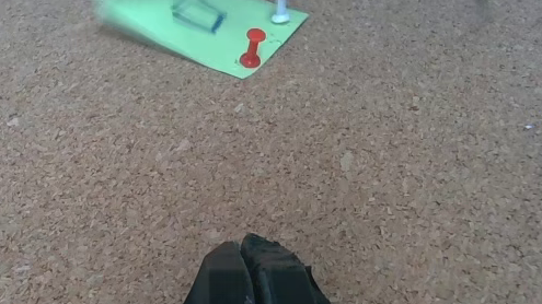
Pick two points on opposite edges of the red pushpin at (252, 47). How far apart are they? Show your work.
True size ≈ 1.5 cm
Endpoints: (248, 68), (257, 27)
Size in pixels = √((257 - 248)² + (68 - 27)²) = 42 px
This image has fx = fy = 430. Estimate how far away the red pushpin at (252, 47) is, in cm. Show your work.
Distance = focal length × true size / size in pixels = 430 × 1.5 / 42 = 15.4 cm
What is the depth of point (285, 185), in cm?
12.1
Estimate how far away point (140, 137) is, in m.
0.14
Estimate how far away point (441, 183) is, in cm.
11.9
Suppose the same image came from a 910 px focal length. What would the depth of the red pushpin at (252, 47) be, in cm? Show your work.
Distance = focal length × true size / size in pixels = 910 × 1.5 / 42 = 32.5 cm
